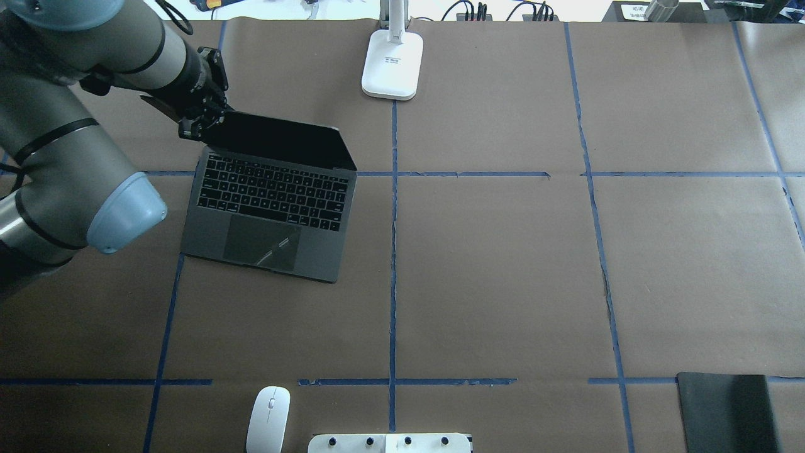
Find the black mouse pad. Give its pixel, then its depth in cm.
(721, 413), 74.5 cm
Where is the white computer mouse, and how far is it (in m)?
(268, 422), 0.706 m
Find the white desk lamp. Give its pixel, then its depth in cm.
(393, 63), 96.6 cm
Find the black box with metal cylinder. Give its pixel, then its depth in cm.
(655, 11), 107.9 cm
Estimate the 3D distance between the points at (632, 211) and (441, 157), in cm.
39.2
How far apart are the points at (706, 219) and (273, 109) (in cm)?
91.3
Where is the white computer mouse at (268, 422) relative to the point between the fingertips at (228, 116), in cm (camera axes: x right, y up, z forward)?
4.8, -48.1, 4.2
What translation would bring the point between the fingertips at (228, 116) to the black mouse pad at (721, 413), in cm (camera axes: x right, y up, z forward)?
80.3, -48.3, 8.1
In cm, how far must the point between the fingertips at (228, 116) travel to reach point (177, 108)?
13.6
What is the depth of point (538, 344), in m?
0.785
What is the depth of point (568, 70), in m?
0.990
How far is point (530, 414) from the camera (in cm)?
74.0
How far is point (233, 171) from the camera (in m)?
0.844
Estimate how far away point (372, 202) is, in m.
0.875
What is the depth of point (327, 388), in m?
0.751
